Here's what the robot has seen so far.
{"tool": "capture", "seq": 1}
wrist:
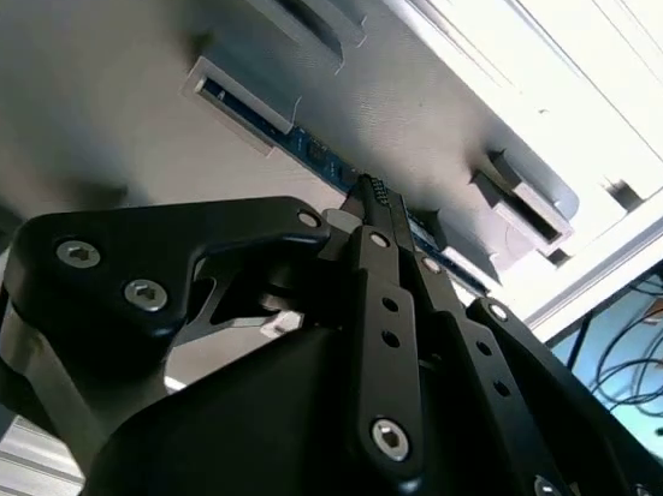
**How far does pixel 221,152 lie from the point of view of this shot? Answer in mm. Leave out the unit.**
185

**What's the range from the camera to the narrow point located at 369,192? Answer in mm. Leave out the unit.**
153

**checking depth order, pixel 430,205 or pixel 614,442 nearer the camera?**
pixel 614,442

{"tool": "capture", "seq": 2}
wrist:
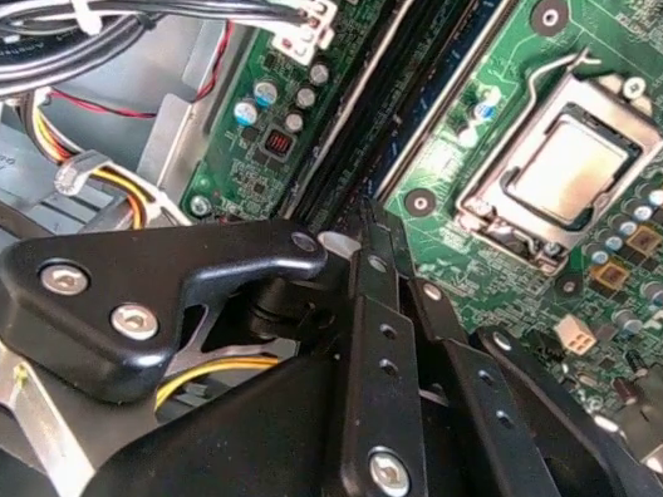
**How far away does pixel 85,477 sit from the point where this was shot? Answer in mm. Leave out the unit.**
64

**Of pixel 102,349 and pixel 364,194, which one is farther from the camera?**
pixel 364,194

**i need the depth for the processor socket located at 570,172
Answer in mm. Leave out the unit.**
179

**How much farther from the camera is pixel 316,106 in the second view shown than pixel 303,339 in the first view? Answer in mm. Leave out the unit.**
81

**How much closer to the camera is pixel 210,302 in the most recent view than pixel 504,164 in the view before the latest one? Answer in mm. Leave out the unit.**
81

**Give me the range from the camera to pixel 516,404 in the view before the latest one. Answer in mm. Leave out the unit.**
83

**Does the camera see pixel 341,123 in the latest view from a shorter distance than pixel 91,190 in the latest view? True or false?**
True.

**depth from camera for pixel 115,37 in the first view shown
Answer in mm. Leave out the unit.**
161

